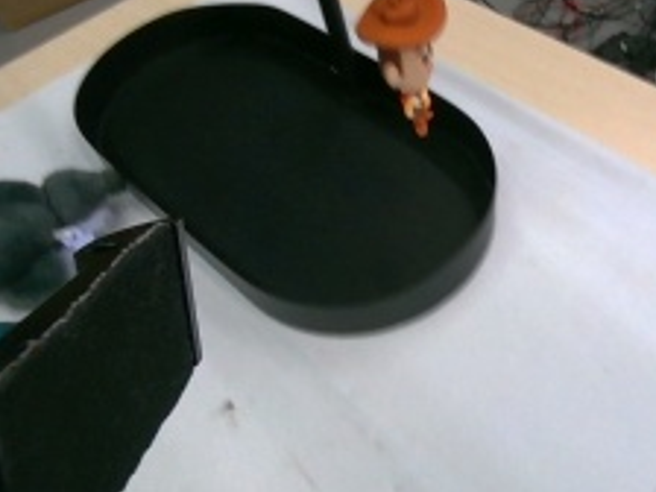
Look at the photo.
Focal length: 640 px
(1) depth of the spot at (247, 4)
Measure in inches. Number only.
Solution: 17.4
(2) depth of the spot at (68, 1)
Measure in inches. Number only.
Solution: 68.0
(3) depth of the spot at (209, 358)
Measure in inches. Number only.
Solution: 12.8
